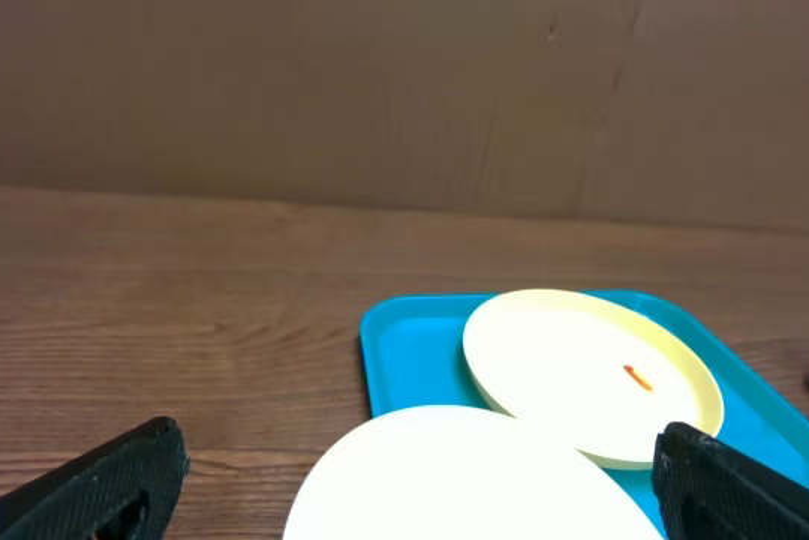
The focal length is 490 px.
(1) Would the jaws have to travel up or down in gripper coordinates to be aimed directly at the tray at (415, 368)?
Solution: down
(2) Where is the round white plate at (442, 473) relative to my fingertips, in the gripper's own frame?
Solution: right 1.3 cm, down 14.4 cm and forward 12.0 cm
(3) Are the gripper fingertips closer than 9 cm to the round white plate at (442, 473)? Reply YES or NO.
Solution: NO
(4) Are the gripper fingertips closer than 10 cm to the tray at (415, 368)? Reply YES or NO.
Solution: NO
